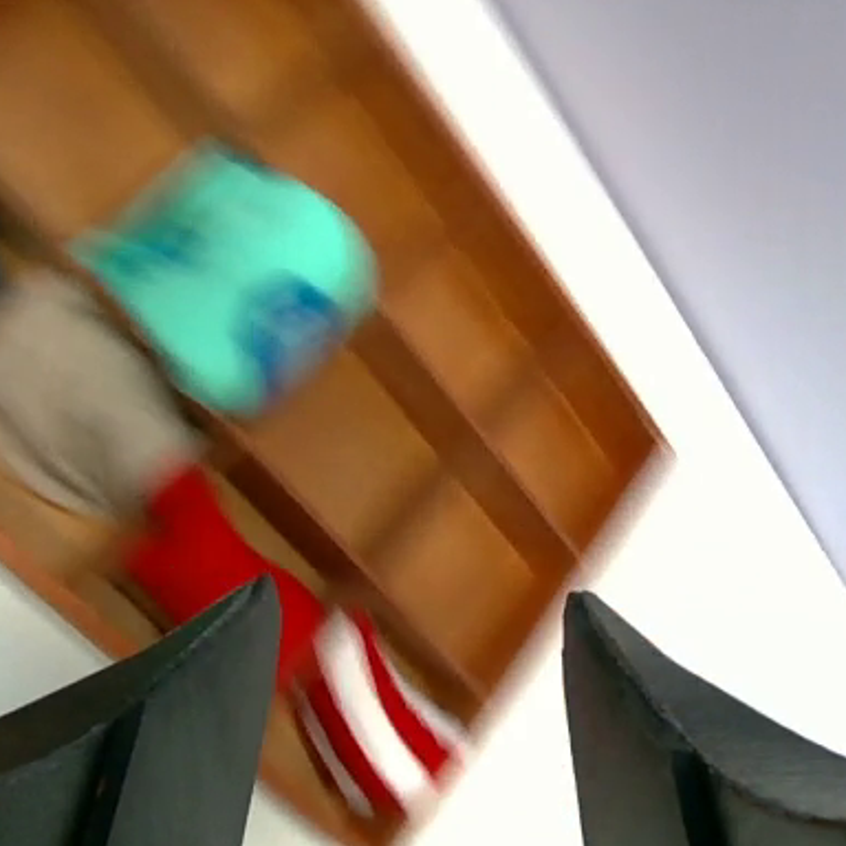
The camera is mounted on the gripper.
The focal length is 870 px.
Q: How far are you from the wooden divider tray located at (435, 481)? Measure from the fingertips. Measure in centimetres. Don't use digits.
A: twenty-seven centimetres
